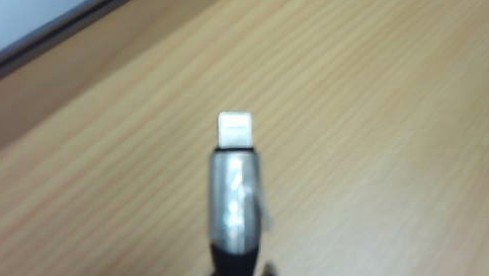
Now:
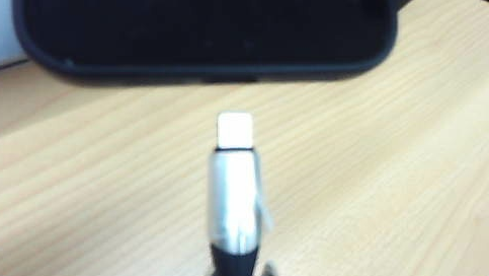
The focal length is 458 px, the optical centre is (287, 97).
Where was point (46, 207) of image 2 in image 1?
[134, 153]
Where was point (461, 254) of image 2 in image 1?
out of view
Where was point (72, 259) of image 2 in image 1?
[171, 194]
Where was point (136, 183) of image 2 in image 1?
[211, 114]
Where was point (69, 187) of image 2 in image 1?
[150, 131]
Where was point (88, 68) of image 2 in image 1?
moved
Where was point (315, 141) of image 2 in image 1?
[386, 35]
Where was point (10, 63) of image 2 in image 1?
[59, 27]
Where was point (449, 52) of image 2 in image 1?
out of view
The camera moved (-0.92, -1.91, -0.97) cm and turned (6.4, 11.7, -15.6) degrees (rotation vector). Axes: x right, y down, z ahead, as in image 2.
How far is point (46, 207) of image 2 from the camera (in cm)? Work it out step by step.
In image 1: (134, 153)
Lens distortion: small
With the camera's turn undone = (134, 153) rotated by (-6.4, -11.7, 15.6) degrees = (0, 151)
Shift in y = 151 - 207 = -56 px
Pixels from centre = 151 - 97 = 54 px
Depth = (focal length * move down - pixels from centre * move ahead) / shift = (458 * (-1.91) - 54 * (-0.97)) / (-56) = (-874.78 - (-52.38)) / (-56) = -822.4 / (-56) = 14.7 cm
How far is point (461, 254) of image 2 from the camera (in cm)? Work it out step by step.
In image 1: out of view, so can't triangulate
Depth ≈ 26.4 cm
